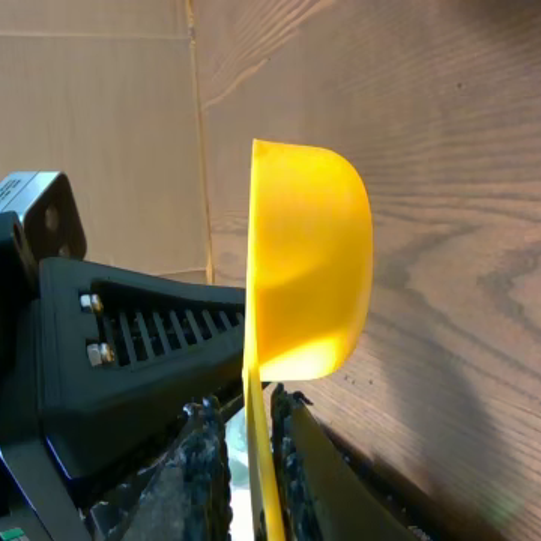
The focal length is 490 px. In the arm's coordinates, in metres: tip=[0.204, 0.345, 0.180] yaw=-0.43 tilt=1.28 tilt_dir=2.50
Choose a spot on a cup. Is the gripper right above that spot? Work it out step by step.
Cup: pixel (311, 257)
Going straight down, the gripper lands: right of the image
Error right in the image ≈ -0.011 m
Error up in the image ≈ 0.034 m
Image right, in the arm's axes = (cos(yaw), sin(yaw)) = (cos(-0.43), sin(-0.43)) = (0.909, -0.417)
Image up, in the arm's axes = (-sin(yaw), cos(yaw)) = (0.417, 0.909)
Move = error right * image right + error up * image up = -0.011 * (0.909, -0.417) + 0.034 * (0.417, 0.909) = (0.004, 0.035) m
Goal = tip + move = (0.204, 0.345) + (0.004, 0.035) = (0.208, 0.380) m
Length of the move = sqrt(0.004^2 + 0.035^2) = 0.035 m
Lined up (within 0.02 m)? 0.035 >= 0.02, so no
